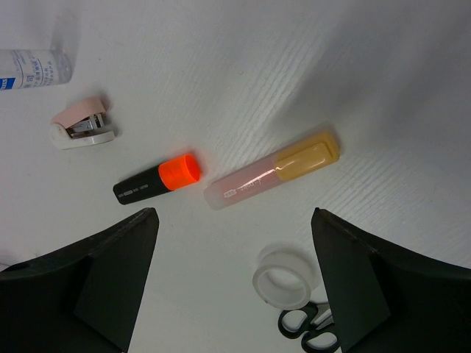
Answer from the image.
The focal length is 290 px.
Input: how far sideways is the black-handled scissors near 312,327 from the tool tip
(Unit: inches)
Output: Estimate: 3.0 inches to the right.
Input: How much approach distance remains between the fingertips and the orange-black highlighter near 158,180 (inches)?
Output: 3.4 inches in the pointing direction.
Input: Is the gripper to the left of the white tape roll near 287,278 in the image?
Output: Yes.
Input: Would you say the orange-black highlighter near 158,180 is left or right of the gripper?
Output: I'm going with left.
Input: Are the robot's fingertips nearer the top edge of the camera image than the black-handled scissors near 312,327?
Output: Yes.
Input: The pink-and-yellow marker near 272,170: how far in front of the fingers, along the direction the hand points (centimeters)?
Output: Something like 6.5 centimeters.
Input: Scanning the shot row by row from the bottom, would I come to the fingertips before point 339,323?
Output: No.
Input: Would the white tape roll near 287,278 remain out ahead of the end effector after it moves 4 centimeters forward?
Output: No.
